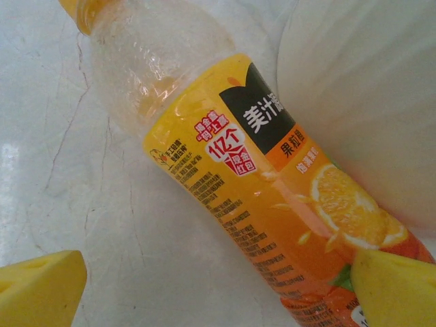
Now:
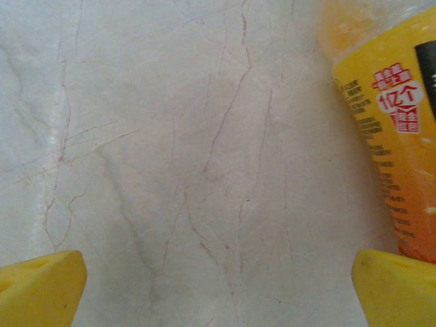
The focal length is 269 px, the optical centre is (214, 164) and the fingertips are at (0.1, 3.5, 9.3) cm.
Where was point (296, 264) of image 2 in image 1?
[149, 266]
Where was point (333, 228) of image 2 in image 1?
[184, 225]
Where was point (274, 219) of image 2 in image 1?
[122, 225]
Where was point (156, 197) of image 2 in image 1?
out of view
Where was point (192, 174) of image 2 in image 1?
[33, 193]
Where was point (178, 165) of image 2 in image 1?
[18, 186]
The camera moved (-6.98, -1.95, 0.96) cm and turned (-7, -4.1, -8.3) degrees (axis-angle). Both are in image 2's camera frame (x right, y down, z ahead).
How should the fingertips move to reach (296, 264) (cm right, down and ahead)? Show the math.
Match in image 1: (149, 266)
Lens distortion: small
Without the rotation = (149, 266) rotated by (7, 4.1, 8.3) degrees = (160, 220)
Disparity in x = 160 - 296 = -136 px
Pixels from centre = 160 - 214 = -54 px
Depth = (focal length · move right - pixels from centre · move ahead) / disparity = (269 · (-6.98) - (-54) · 0.96) / (-136) = (-1877.62 - (-51.84)) / (-136) = -1825.78 / (-136) = 13.4 cm
Right of the camera = (x - centre x) · depth / focal length = (296 - 214) · 13.4 / 269 = 4.1 cm
Down from the camera = (y - centre y) · depth / focal length = (264 - 164) · 13.4 / 269 = 5.0 cm
From the fingertips = (right, down, depth) - fingertips = (4.1, 5.0, 13.4) - (0.1, 3.5, 9.3) = (4.0, 1.5, 4.1) cm
Between the fingers? no
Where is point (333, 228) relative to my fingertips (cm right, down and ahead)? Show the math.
Match in image 1: (184, 225)
Lens distortion: small
Without the rotation = (184, 225) rotated by (7, 4.1, 8.3) degrees = (198, 188)
Disparity in x = 198 - 333 = -135 px
Pixels from centre = 198 - 214 = -16 px
Depth = (focal length · move right - pixels from centre · move ahead) / disparity = (269 · (-6.98) - (-16) · 0.96) / (-135) = (-1877.62 - (-15.36)) / (-135) = -1862.26 / (-135) = 13.8 cm
Right of the camera = (x - centre x) · depth / focal length = (333 - 214) · 13.8 / 269 = 6.1 cm
Down from the camera = (y - centre y) · depth / focal length = (228 - 164) · 13.8 / 269 = 3.3 cm
From the fingertips = (right, down, depth) - fingertips = (6.1, 3.3, 13.8) - (0.1, 3.5, 9.3) = (6.0, -0.2, 4.5) cm
Between the fingers? no
